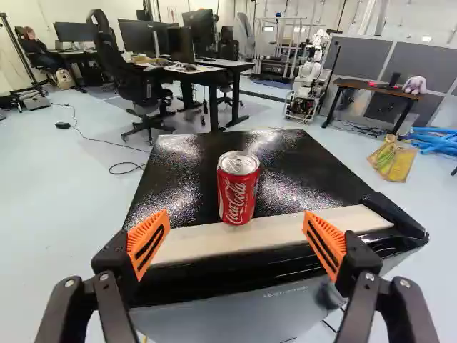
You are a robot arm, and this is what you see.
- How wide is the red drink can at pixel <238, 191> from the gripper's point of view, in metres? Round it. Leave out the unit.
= 0.05
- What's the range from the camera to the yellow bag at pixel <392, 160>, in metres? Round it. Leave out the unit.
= 1.67
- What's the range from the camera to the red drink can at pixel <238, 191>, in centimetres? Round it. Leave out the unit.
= 22
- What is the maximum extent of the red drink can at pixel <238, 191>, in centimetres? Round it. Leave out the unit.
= 11
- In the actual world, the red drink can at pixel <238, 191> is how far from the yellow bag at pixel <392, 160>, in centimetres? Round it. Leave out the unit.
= 214
